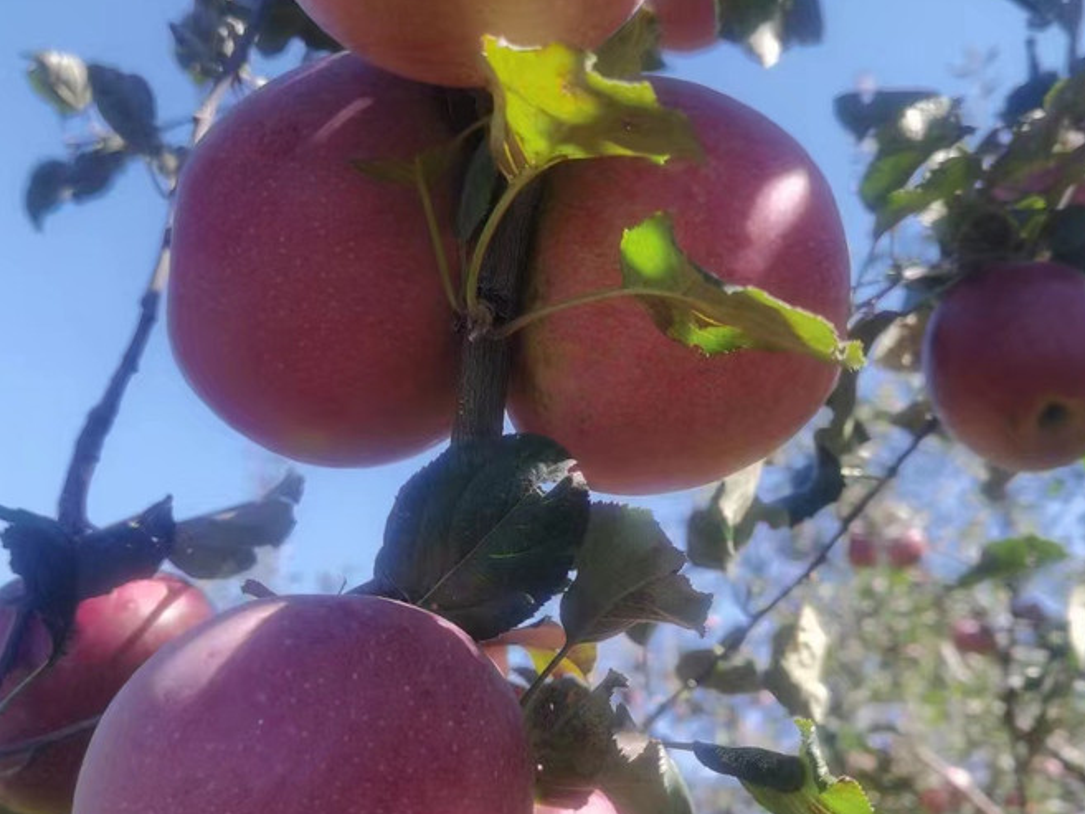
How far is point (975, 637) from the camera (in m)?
2.64
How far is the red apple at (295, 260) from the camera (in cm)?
28.6
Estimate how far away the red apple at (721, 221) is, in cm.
27.3
